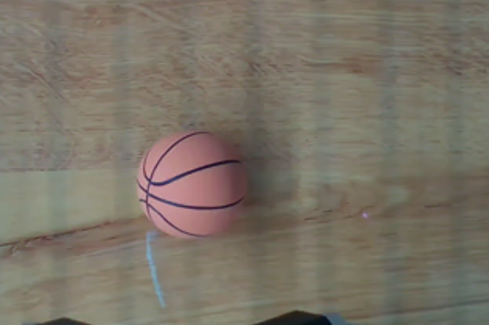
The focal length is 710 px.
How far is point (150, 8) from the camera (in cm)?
42.3
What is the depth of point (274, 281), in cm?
42.4
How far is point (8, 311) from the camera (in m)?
0.422
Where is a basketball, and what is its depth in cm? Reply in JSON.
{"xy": [192, 184], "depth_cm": 36.6}
